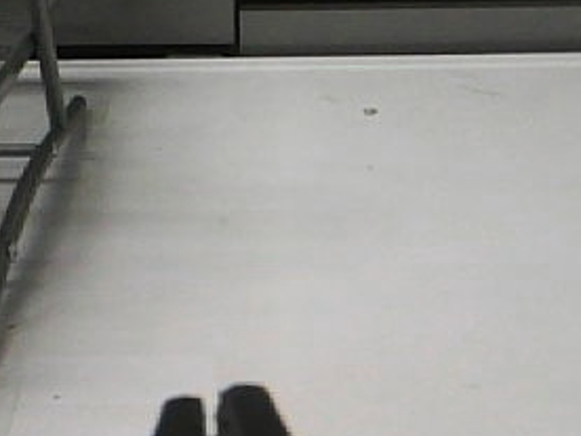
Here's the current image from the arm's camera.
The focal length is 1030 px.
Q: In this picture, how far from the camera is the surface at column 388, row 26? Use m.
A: The distance between the lens and the surface at column 388, row 26 is 0.686m.
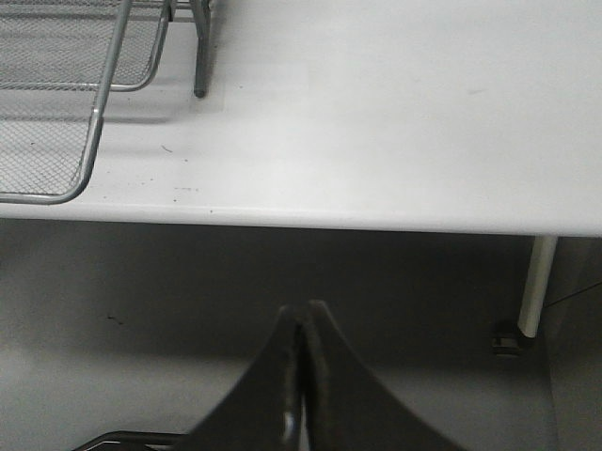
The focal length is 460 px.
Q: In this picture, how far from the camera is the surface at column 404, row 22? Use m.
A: The distance between the lens and the surface at column 404, row 22 is 0.442m.
